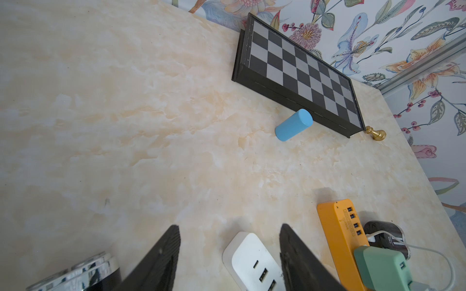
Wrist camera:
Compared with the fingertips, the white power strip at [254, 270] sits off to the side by 0.025 meters right.
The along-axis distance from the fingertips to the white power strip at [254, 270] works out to 0.033 meters.
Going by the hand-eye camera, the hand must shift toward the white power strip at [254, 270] down.
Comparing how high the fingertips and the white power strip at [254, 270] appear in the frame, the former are higher.
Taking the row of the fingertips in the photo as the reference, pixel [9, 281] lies below it.
